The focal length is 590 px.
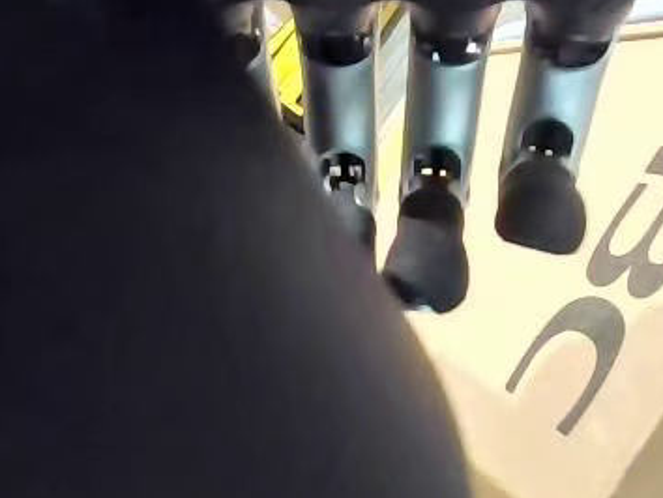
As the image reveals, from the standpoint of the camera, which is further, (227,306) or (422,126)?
(422,126)

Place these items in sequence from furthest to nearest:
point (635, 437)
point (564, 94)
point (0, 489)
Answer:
point (635, 437) > point (564, 94) > point (0, 489)

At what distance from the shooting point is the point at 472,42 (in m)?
0.10

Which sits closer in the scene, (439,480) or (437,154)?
(439,480)

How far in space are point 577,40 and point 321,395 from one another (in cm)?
7.0

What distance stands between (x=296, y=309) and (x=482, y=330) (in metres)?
0.24

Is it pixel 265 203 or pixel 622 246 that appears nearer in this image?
pixel 265 203

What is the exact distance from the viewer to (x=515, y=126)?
4.57 inches

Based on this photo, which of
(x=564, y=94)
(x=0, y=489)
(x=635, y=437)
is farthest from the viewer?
(x=635, y=437)

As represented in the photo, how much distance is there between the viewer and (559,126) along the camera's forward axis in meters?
0.11

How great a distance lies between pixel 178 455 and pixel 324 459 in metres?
0.02

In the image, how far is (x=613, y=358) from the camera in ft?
0.74

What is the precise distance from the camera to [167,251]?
6.1 centimetres

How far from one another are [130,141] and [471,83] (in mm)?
73

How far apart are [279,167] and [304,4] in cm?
2.3

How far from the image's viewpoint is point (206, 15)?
6.9 cm

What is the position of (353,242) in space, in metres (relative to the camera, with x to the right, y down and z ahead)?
(0.003, -0.001, 0.081)

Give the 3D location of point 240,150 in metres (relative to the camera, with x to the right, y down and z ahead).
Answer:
(-0.011, -0.011, 0.070)

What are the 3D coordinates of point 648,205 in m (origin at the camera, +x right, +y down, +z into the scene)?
(0.137, -0.019, 0.251)

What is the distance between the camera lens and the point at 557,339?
25.1cm

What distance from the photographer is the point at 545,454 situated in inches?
8.86

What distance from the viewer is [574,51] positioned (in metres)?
0.10

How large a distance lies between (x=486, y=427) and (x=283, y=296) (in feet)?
0.69
